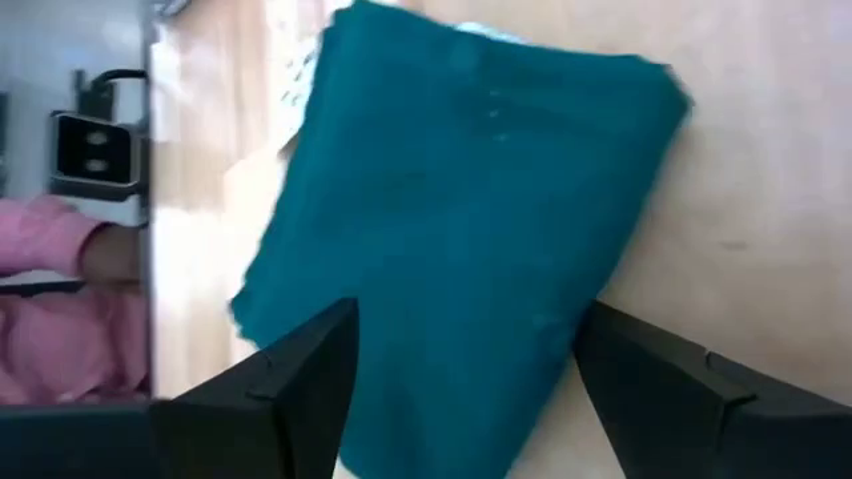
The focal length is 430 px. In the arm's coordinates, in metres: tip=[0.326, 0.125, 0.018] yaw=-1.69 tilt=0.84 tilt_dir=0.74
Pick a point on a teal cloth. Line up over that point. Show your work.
Teal cloth: pixel (466, 214)
Going straight down, the gripper lands at: (468, 315)
Error right in the picture ≈ 0.001 m
Error up in the picture ≈ 0.026 m
Picture right, in the arm's axes = (cos(yaw), sin(yaw)) = (cos(-1.69), sin(-1.69)) = (-0.119, -0.993)
Picture up, in the arm's axes = (-sin(yaw), cos(yaw)) = (0.993, -0.119)
Move = error right · picture right + error up · picture up = 0.001 · (-0.119, -0.993) + 0.026 · (0.993, -0.119) = (0.026, -0.004) m
New position = tip + move = (0.326, 0.125) + (0.026, -0.004) = (0.352, 0.121) m
Length of the move = √(0.026² + (-0.004)²) = 0.026 m
Already lined up (within 0.02 m)? 0.026 ≥ 0.02, so no
